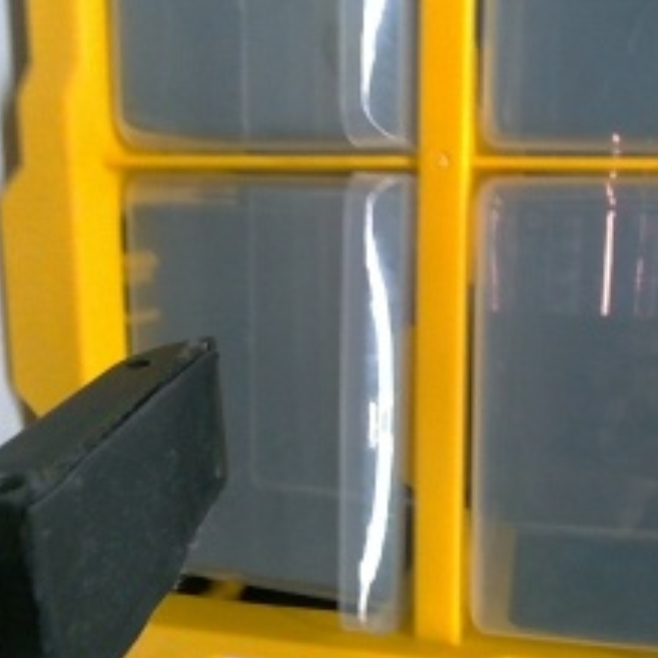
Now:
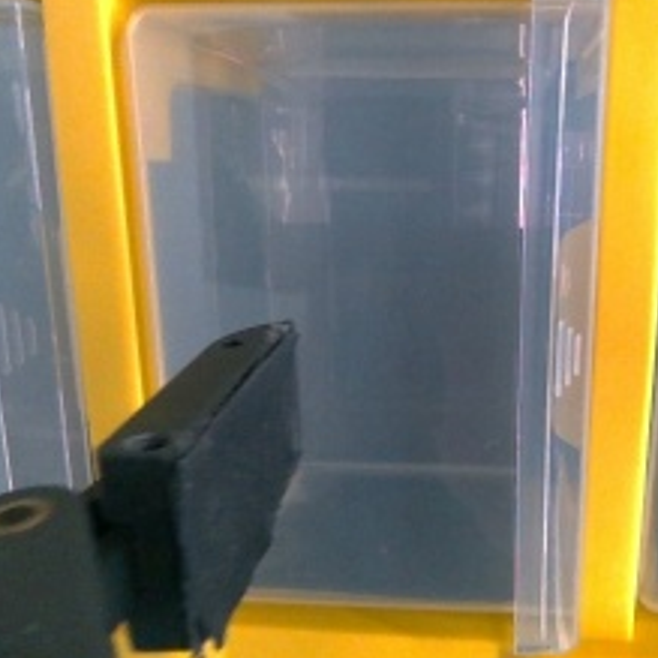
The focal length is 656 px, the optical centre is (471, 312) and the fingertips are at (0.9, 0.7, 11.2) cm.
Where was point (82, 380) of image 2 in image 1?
[420, 454]
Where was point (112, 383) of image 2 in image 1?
[441, 457]
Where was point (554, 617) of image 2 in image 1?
out of view
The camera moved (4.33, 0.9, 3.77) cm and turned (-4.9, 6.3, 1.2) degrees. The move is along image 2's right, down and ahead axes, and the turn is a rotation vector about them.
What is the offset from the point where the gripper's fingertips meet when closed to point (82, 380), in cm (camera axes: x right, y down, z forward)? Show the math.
Same point in image 1: (420, 454)
Lens distortion: small
Without the rotation = (420, 454) rotated by (4.9, -6.3, -1.2) degrees = (350, 400)
Parallax in x = 350 - 82 = 268 px
Pixels from centre = 350 - 471 = -121 px
Depth = (focal length × move right - pixels from centre × move ahead) / parallax = (656 × 4.33 - (-121) × 3.77) / 268 = (2840.48 - (-456.17)) / 268 = 3296.65 / 268 = 12.3 cm
Right of the camera = (x - centre x) × depth / focal length = (82 - 471) × 12.3 / 656 = -7.3 cm
Down from the camera = (y - centre y) × depth / focal length = (380 - 312) × 12.3 / 656 = 1.3 cm
Offset = (right, down, depth) - fingertips = (-7.3, 1.3, 12.3) - (0.9, 0.7, 11.2) = (-8.2, 0.6, 1.1) cm
Between the fingers? no
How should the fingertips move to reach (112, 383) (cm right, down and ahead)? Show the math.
Same point in image 1: (441, 457)
Lens distortion: small
Without the rotation = (441, 457) rotated by (4.9, -6.3, -1.2) degrees = (371, 402)
Parallax in x = 371 - 112 = 259 px
Pixels from centre = 371 - 471 = -100 px
Depth = (focal length × move right - pixels from centre × move ahead) / parallax = (656 × 4.33 - (-100) × 3.77) / 259 = (2840.48 - (-377)) / 259 = 3217.48 / 259 = 12.4 cm
Right of the camera = (x - centre x) × depth / focal length = (112 - 471) × 12.4 / 656 = -6.8 cm
Down from the camera = (y - centre y) × depth / focal length = (383 - 312) × 12.4 / 656 = 1.3 cm
Offset = (right, down, depth) - fingertips = (-6.8, 1.3, 12.4) - (0.9, 0.7, 11.2) = (-7.7, 0.6, 1.2) cm
Between the fingers? no
